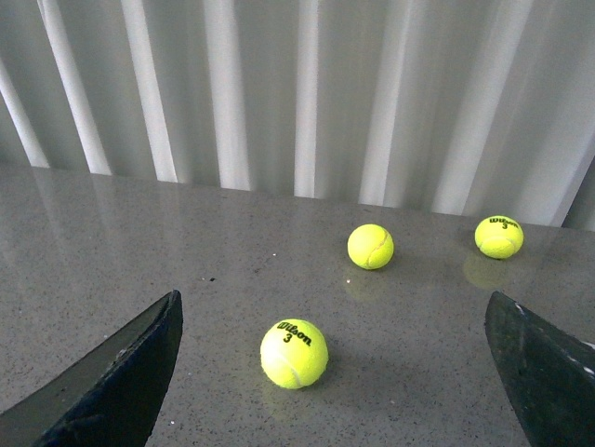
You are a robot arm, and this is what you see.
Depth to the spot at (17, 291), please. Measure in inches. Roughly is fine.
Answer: 19 inches.
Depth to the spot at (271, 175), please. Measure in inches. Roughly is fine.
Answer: 30 inches.
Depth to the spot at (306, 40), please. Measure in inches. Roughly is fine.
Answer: 23 inches.
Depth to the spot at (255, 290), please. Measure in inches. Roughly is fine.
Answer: 20 inches.
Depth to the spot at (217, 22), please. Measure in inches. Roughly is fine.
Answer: 24 inches.
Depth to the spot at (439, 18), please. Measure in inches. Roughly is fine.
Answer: 22 inches.
